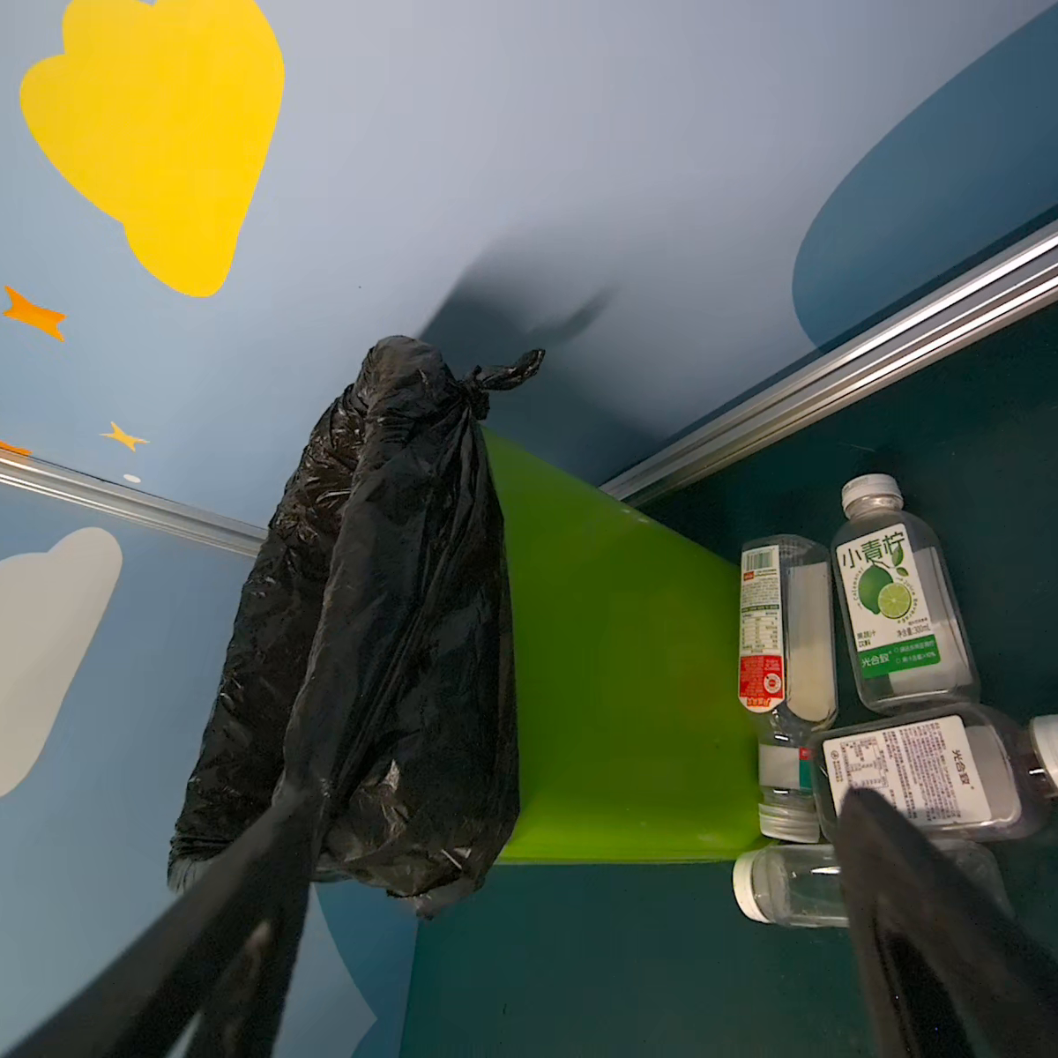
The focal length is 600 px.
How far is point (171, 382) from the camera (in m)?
0.604
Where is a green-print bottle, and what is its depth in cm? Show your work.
Position in the image: (909, 651)
Endpoints: (866, 474), (922, 704)
Size in the image = sqrt((922 - 866)**2 + (704 - 474)**2) = 237 px
Physical size ~ 15.7 cm
Distance = focal length * physical size / size in the image = 600 * 15.7 / 237 = 39.7 cm
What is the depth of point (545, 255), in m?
0.439
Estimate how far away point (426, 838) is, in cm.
28.2
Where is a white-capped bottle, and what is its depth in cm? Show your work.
Position in the image: (786, 674)
Endpoints: (739, 689), (835, 689)
Size in the image = 835 - 739 = 96 px
Physical size ~ 6.9 cm
Distance = focal length * physical size / size in the image = 600 * 6.9 / 96 = 43.1 cm
